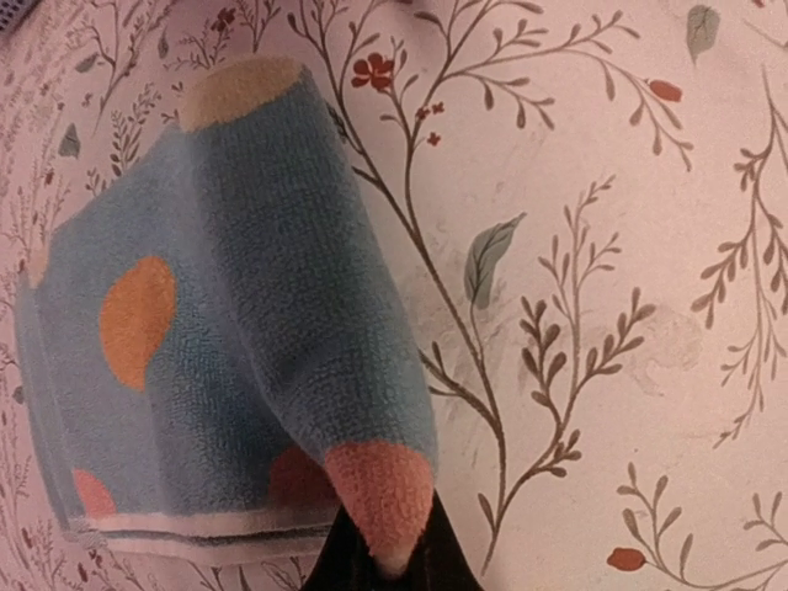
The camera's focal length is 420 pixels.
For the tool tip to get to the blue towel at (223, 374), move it 4.4 centimeters left, 2.3 centimeters up and 2.0 centimeters forward.
